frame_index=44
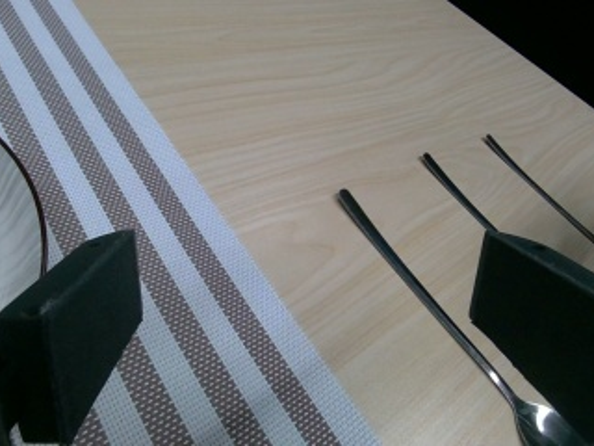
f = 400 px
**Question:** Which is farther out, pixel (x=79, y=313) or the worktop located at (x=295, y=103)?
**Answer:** the worktop located at (x=295, y=103)

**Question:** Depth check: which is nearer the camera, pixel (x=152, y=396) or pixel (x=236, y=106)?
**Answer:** pixel (x=152, y=396)

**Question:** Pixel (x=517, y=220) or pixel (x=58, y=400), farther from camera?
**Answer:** pixel (x=517, y=220)

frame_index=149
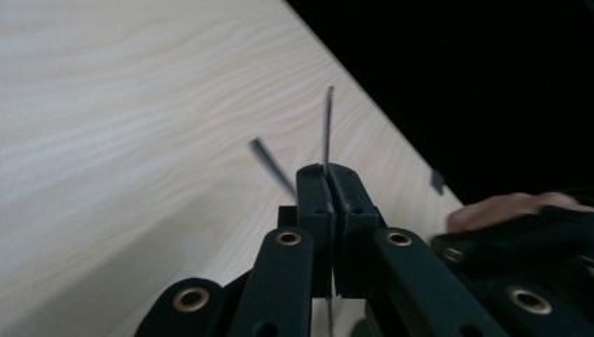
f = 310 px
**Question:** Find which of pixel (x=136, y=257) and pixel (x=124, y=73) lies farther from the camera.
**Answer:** pixel (x=124, y=73)

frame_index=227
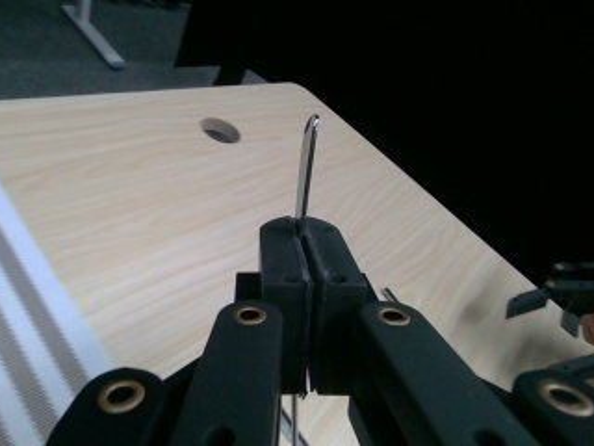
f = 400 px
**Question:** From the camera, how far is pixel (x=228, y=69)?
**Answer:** about 1711 mm

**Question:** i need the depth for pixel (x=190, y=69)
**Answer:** about 1962 mm

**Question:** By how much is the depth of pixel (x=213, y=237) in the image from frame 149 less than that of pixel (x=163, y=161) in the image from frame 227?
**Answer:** 232 mm

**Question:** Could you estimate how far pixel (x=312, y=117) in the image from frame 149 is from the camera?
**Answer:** about 287 mm

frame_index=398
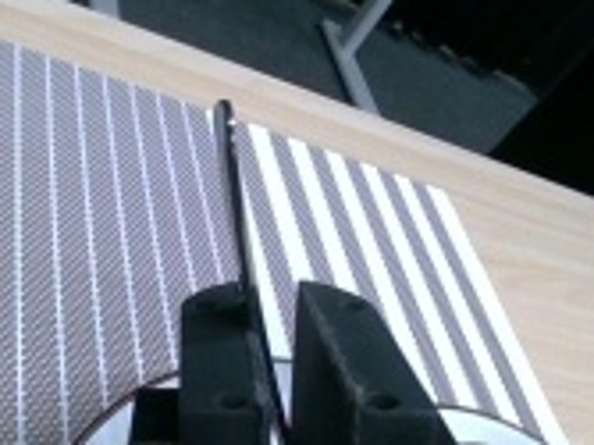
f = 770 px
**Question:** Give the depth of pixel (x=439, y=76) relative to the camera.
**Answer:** about 2612 mm

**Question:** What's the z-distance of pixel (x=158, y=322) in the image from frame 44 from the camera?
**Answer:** about 154 mm

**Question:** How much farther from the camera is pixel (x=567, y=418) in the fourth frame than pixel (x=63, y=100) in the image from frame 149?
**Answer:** 210 mm

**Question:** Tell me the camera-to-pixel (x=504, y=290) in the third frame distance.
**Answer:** about 509 mm

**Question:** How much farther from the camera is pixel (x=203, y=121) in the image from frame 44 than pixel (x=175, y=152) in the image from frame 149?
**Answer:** 65 mm

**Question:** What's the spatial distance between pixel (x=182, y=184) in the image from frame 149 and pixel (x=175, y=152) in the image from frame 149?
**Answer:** about 20 mm

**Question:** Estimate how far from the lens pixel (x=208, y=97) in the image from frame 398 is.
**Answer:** about 371 mm

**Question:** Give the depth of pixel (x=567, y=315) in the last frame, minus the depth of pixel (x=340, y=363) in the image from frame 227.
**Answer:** 338 mm

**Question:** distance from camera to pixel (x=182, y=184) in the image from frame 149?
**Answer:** about 162 mm

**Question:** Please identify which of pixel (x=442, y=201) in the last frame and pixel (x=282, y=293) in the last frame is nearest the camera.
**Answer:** pixel (x=282, y=293) in the last frame

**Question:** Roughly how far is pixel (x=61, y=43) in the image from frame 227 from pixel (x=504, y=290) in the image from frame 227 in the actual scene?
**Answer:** about 1894 mm

